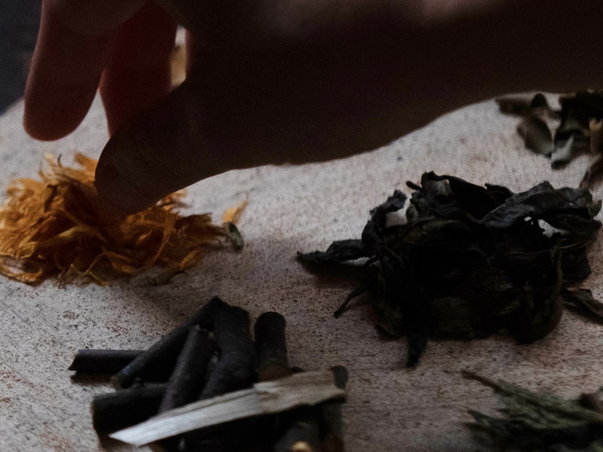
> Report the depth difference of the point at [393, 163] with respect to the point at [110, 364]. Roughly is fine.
~88 millimeters
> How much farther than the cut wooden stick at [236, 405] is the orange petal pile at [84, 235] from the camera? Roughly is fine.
~76 millimeters
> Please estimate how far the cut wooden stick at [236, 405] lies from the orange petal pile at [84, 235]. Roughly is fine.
~96 millimeters
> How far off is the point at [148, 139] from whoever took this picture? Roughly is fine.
~296 millimeters
